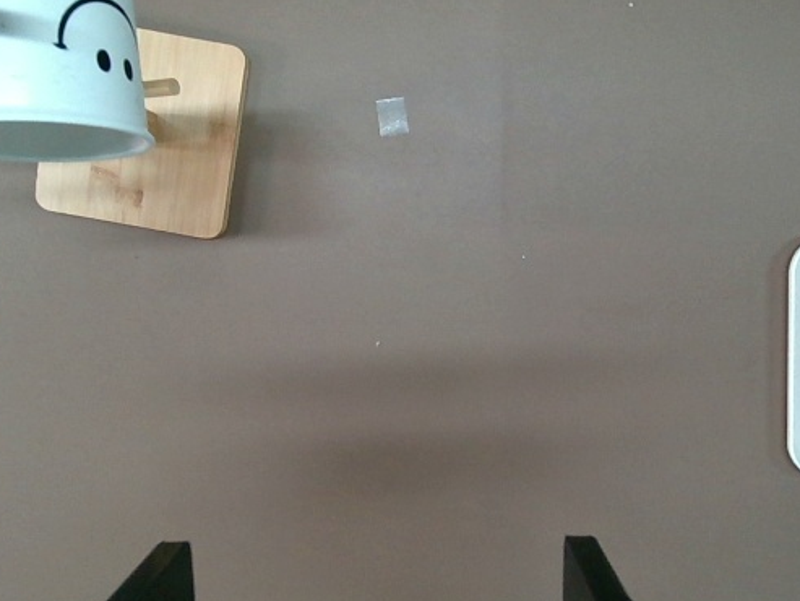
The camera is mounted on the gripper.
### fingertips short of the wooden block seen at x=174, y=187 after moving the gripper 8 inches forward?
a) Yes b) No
a

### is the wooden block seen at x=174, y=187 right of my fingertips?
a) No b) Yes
a

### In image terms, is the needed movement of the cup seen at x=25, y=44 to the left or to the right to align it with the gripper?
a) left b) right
b

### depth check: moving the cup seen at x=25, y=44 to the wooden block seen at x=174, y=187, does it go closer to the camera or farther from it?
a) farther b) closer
a

